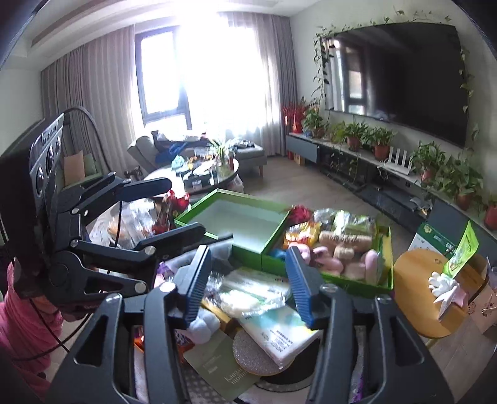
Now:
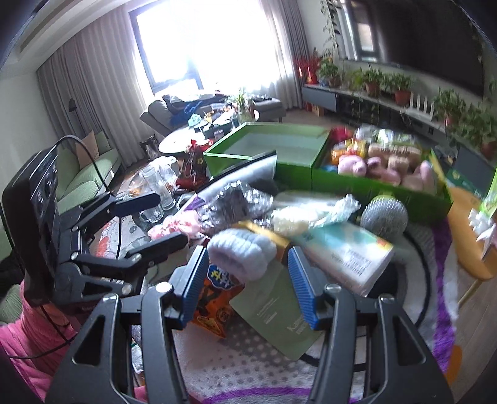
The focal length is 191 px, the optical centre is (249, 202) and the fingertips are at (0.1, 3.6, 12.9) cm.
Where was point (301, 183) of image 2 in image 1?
[253, 264]
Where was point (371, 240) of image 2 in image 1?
[300, 323]
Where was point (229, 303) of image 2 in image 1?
[182, 355]
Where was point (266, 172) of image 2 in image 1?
[222, 253]
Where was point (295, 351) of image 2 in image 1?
[230, 394]
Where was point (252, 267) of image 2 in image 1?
[199, 335]
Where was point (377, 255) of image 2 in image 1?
[299, 338]
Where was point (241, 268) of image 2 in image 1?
[191, 334]
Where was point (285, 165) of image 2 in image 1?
[240, 248]
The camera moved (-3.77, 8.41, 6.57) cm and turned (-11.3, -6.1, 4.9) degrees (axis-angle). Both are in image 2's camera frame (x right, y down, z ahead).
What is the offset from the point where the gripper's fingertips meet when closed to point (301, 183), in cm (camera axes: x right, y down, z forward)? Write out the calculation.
Same point in image 1: (253, 264)
Lens distortion: too large to triangulate
Depth by eye ≈ 34.4 cm
Right of the camera ≈ 9.6 cm
Down from the camera ≈ -3.6 cm
Offset = (right, down, depth) - fingertips = (9.6, -3.6, 34.4) - (0.1, 3.6, 12.9) = (9.5, -7.2, 21.5) cm
Between the fingers? no
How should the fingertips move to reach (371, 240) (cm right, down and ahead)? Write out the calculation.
Same point in image 1: (300, 323)
Lens distortion: too large to triangulate
Depth by eye ≈ 21.5 cm
Right of the camera ≈ 16.2 cm
Down from the camera ≈ 5.1 cm
Offset = (right, down, depth) - fingertips = (16.2, 5.1, 21.5) - (0.1, 3.6, 12.9) = (16.1, 1.5, 8.6) cm
Between the fingers? no
